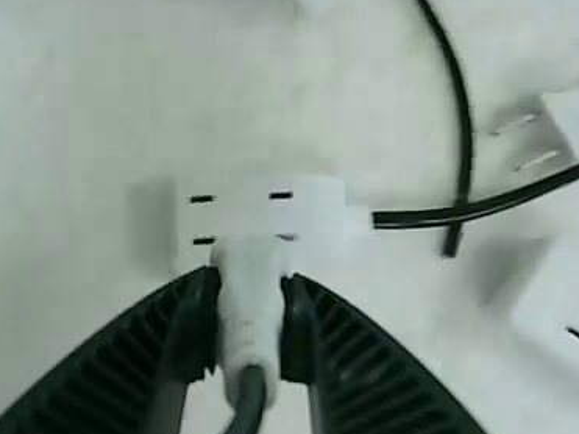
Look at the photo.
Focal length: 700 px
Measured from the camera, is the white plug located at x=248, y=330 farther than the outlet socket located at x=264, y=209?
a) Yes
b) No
b)
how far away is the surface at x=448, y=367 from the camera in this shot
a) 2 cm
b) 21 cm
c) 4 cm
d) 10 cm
b)
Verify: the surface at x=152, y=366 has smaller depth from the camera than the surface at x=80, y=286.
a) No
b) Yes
b)
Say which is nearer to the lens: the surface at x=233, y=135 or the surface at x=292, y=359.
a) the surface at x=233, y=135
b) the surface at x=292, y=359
b)
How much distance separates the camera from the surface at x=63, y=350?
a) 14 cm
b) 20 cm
b)
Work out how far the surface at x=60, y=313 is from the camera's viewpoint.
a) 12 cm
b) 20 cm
b)
